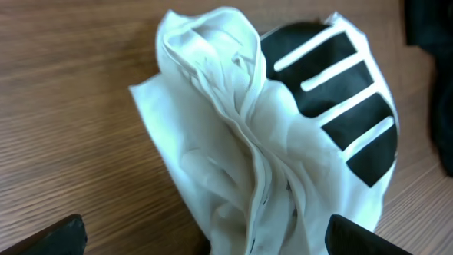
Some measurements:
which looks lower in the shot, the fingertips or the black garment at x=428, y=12 The fingertips.
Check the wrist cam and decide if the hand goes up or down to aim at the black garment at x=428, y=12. Up.
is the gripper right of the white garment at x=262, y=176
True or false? False.
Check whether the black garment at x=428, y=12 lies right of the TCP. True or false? True.
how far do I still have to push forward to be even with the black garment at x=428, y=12 29 cm.
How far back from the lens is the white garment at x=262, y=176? 15 cm.
